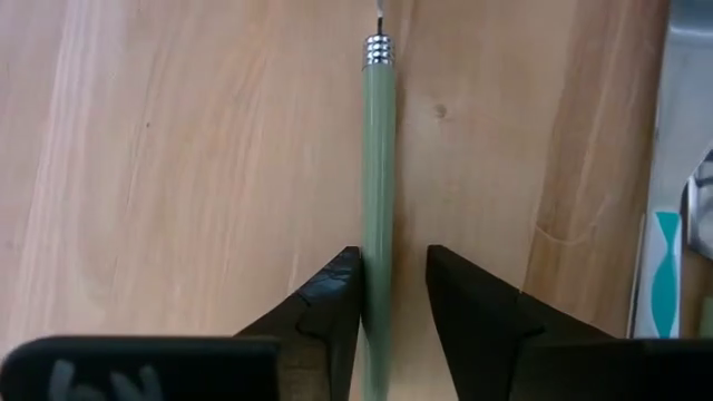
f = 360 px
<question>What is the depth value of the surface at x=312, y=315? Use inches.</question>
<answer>2.5</answer>
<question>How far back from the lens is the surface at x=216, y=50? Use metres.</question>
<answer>0.121</answer>
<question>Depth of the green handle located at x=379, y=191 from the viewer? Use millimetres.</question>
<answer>101</answer>
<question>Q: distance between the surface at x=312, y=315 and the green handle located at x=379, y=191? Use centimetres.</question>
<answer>4.5</answer>
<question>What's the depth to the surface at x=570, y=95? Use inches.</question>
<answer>3.7</answer>
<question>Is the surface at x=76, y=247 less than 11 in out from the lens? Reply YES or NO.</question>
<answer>YES</answer>
